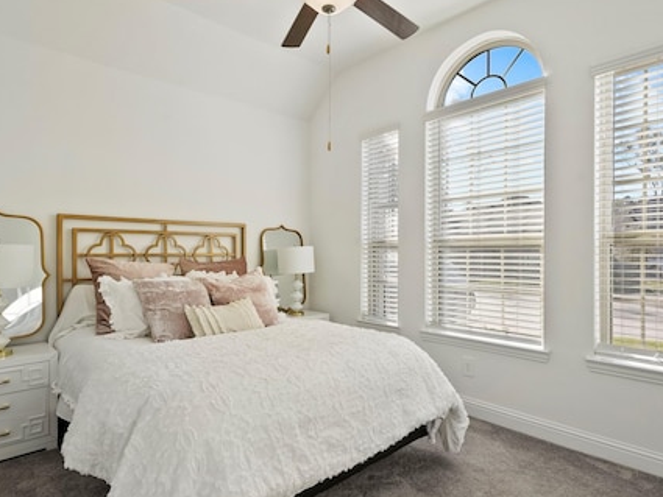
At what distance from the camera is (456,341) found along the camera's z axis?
3.40 metres

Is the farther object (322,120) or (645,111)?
(322,120)

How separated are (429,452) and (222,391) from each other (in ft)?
5.25

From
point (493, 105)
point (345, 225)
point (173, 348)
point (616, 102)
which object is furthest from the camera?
point (345, 225)

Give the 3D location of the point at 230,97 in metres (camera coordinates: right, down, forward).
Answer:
(-1.00, -1.46, 4.15)

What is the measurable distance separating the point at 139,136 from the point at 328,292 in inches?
91.9

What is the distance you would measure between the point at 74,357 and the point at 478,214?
294cm

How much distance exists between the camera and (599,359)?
265 cm

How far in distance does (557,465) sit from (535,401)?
0.48 meters

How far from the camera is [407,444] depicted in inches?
101

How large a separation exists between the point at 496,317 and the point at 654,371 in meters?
0.99

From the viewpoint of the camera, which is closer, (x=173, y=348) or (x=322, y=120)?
(x=173, y=348)

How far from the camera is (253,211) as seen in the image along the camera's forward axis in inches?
172

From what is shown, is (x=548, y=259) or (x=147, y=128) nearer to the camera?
(x=548, y=259)

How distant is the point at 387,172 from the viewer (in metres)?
4.05

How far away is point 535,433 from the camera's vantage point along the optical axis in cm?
291

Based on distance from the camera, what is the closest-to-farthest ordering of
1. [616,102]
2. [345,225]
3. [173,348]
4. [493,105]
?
1. [173,348]
2. [616,102]
3. [493,105]
4. [345,225]

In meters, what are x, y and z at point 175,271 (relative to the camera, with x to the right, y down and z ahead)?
(-1.33, 0.20, 3.55)

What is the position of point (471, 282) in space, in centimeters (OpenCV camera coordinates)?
(110, 28, 339)

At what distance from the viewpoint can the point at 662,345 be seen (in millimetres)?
2486

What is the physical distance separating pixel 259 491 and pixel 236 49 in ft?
11.5

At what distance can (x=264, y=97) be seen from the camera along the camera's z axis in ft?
14.2

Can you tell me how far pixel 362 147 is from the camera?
14.0ft
